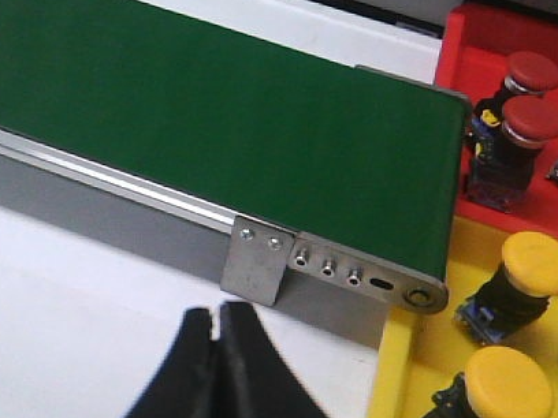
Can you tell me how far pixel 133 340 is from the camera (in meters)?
0.371

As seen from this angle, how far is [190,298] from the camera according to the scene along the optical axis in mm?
394

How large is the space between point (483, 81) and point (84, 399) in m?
0.410

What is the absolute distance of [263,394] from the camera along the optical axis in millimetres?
85

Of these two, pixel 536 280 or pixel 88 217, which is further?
pixel 88 217

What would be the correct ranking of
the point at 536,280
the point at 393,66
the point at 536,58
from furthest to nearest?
the point at 393,66, the point at 536,58, the point at 536,280

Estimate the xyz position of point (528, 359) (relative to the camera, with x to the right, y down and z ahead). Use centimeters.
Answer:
(10.9, 6.6, 31.6)

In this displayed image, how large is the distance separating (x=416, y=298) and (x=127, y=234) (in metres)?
0.177

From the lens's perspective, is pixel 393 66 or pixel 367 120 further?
pixel 393 66

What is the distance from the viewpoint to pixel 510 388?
30.6 cm

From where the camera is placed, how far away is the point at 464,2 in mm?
587

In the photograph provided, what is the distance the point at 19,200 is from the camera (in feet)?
1.364

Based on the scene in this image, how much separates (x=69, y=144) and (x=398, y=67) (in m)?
0.318

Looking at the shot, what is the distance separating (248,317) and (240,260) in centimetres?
26.7

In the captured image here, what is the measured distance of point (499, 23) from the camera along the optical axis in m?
0.586

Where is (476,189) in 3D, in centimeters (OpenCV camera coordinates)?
(13.2, -1.4, 46.9)

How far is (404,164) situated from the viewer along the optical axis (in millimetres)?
395

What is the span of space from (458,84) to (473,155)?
111 mm

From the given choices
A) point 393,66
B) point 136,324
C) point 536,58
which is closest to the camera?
point 136,324

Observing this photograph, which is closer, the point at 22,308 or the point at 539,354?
the point at 22,308

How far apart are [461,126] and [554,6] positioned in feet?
0.655

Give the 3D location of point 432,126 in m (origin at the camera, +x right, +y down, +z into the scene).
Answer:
(0.093, -0.051, 0.421)

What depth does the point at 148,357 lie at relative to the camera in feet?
1.201
